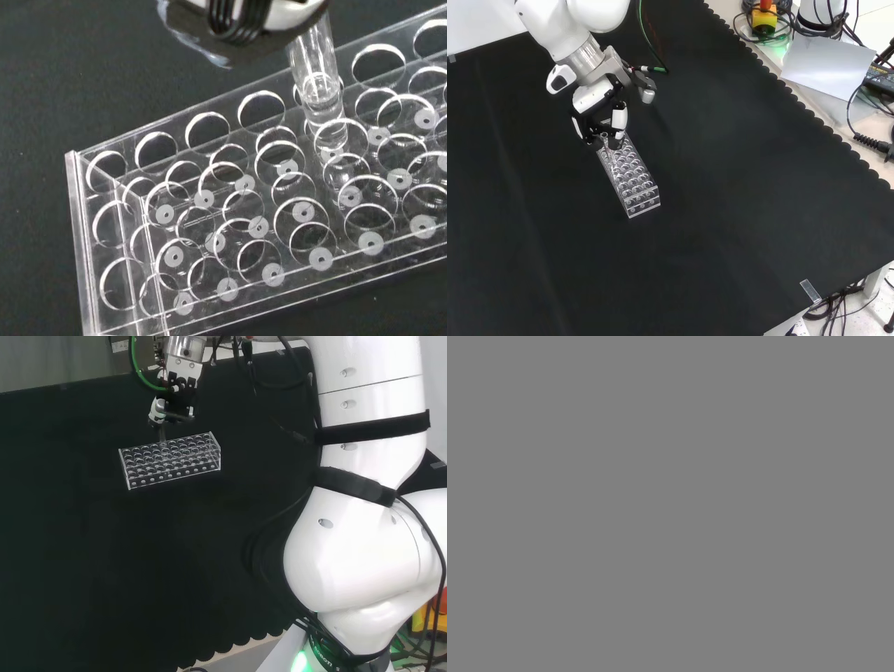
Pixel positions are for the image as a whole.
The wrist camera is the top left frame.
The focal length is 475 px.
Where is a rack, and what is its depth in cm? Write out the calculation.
Position in the image: (260, 219)
Edges: (239, 88), (307, 299)
Size in the image = √((307 − 239)² + (299 − 88)²) = 222 px
True size ≈ 10.4 cm
Depth = focal length × true size ÷ size in the image = 475 × 10.4 ÷ 222 = 22.3 cm
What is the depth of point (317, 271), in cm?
22.8
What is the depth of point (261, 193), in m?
0.250
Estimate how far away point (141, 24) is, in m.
0.329
